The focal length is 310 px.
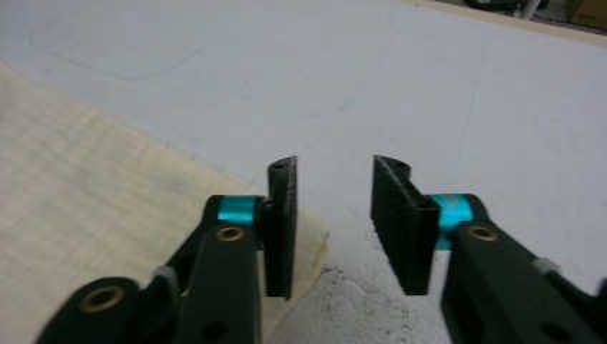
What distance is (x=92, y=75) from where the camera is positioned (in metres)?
0.23

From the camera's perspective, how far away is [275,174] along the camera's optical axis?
8.8 cm

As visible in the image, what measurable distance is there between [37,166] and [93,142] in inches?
1.16

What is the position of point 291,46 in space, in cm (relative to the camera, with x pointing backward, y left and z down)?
(-25.3, 1.0, -10.2)

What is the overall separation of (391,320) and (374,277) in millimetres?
18

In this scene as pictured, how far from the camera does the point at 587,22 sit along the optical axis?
5.357ft

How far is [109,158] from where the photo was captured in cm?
17.4

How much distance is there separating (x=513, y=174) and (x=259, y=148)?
14.2 cm

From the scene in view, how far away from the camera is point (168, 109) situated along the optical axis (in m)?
0.20

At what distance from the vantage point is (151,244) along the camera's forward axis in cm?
14.1

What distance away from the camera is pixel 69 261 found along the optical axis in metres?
0.14

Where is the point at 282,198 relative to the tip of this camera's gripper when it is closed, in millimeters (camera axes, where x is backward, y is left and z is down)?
(35, 14, 0)

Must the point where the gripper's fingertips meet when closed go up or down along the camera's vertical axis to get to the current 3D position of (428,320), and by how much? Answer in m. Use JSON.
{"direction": "down", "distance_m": 0.052}

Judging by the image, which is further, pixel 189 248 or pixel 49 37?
pixel 49 37

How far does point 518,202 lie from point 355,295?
0.330ft

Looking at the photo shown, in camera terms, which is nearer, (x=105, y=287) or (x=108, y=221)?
(x=105, y=287)

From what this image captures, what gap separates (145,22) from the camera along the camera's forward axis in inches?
10.95

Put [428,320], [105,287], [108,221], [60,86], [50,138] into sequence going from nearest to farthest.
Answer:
[105,287] → [428,320] → [108,221] → [50,138] → [60,86]

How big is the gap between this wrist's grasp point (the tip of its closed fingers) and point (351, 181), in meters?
0.06

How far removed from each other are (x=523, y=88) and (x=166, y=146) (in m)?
0.24

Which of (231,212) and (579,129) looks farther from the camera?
(579,129)

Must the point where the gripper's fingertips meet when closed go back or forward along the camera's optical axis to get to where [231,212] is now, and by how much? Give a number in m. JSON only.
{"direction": "back", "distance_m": 0.035}

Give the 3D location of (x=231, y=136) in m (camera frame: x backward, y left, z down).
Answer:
(-0.186, 0.043, -0.021)

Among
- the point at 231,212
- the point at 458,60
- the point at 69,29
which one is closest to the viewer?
the point at 231,212

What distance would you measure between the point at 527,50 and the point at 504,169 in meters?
0.15

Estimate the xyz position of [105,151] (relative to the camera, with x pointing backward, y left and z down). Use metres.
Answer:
(-0.177, 0.113, -0.012)

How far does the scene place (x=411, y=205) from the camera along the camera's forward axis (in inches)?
2.90
